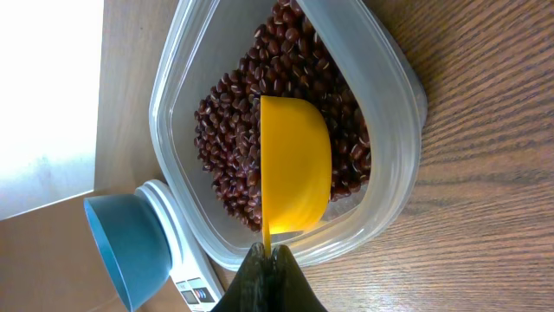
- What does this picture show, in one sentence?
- A close view from above shows a yellow scoop-like piece resting among dark red-brown beans in a pale plastic container on a wooden surface.
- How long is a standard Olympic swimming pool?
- A standard Olympic swimming pool is 50 metres long.
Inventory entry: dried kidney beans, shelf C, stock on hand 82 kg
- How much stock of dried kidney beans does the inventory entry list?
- The entry lists 82 kg of dried kidney beans.
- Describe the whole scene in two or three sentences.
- A pale, rounded plastic container of dark red-brown beans sits on a wood-grain surface, with a yellow curved piece over the beans. A blue cup-like object and a white device with a small display are off to the left. Dark gripper tips reach in from the bottom edge.
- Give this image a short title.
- Yellow scoop in dark beans
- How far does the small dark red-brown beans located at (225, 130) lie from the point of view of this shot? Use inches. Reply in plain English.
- The distance between the lens and the small dark red-brown beans located at (225, 130) is 6.8 inches.
